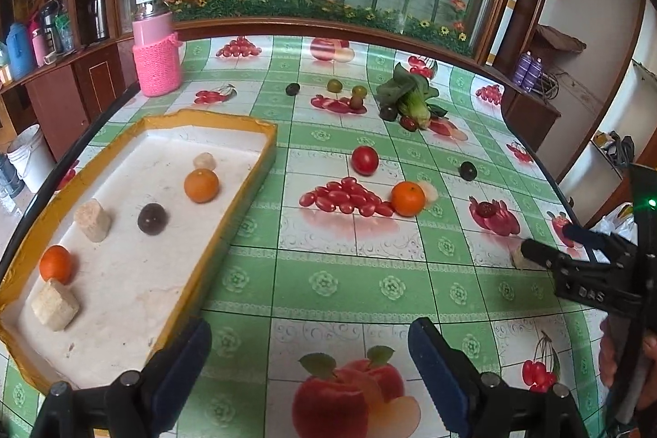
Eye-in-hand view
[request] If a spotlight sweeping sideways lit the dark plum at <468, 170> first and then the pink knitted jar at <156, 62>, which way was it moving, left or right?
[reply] left
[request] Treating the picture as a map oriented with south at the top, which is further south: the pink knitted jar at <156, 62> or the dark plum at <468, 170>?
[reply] the pink knitted jar
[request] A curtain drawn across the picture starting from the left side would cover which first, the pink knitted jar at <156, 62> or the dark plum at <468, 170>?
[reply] the pink knitted jar
